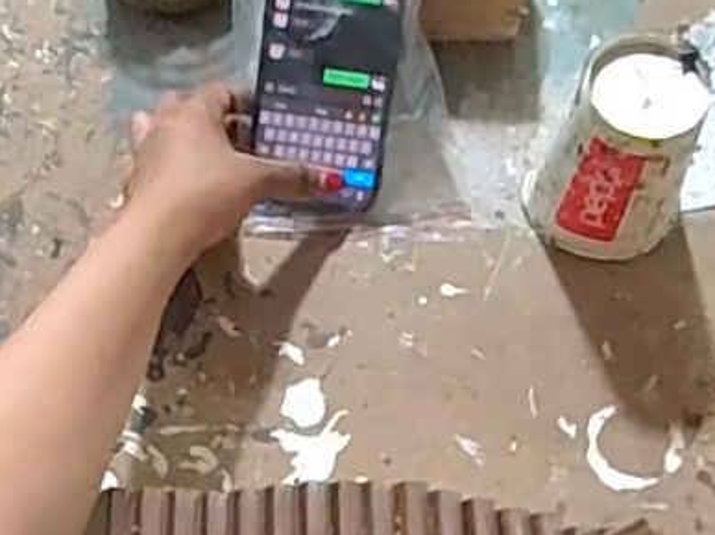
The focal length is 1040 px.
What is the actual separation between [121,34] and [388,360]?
0.29m

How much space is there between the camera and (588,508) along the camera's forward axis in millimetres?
560

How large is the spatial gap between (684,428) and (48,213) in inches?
15.46

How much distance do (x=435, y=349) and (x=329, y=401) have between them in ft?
0.22

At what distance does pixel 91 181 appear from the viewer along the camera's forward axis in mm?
644

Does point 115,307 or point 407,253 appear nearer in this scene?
point 115,307

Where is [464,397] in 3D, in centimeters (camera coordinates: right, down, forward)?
(6.0, 7.3, 58.4)

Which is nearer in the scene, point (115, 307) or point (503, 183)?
point (115, 307)

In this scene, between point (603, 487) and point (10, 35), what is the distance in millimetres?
470

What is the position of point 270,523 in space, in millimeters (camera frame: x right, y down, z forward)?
(-38, 111, 449)

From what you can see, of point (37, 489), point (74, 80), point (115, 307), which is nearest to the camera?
point (37, 489)

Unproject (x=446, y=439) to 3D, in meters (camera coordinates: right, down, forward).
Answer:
(0.049, 0.096, 0.573)

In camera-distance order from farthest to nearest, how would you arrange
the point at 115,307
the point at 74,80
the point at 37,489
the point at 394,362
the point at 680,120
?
the point at 74,80 > the point at 394,362 > the point at 680,120 > the point at 115,307 > the point at 37,489

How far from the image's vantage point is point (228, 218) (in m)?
0.53

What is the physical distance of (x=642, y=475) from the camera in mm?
567

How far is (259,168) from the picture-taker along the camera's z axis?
21.81 inches

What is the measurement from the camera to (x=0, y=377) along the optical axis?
1.289 feet

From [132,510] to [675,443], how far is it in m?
0.30

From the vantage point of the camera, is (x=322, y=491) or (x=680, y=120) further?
(x=680, y=120)

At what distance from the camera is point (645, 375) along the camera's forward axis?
59.0 cm

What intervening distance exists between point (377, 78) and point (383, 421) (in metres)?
0.20

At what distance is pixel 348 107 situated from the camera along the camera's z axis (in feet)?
2.07

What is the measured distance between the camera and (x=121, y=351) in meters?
0.45
